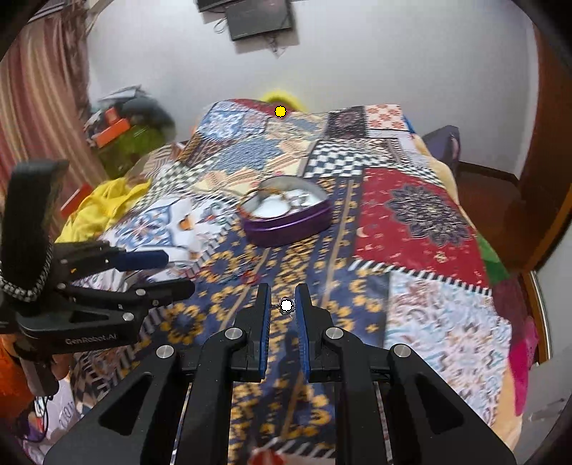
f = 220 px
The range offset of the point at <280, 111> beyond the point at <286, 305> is 55.0 centimeters.
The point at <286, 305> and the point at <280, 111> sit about 75.6 centimeters from each other.
